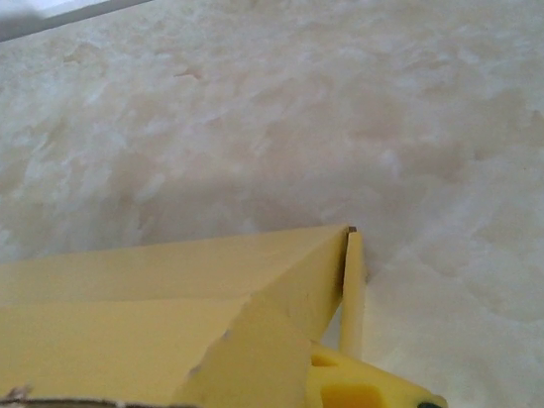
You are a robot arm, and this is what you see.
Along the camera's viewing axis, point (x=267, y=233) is 9in out.
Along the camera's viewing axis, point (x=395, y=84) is 9in out.
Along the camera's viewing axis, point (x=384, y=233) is 8in out.
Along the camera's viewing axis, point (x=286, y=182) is 9in out.
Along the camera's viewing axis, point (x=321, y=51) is 11in out.
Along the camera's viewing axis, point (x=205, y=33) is 13in out.
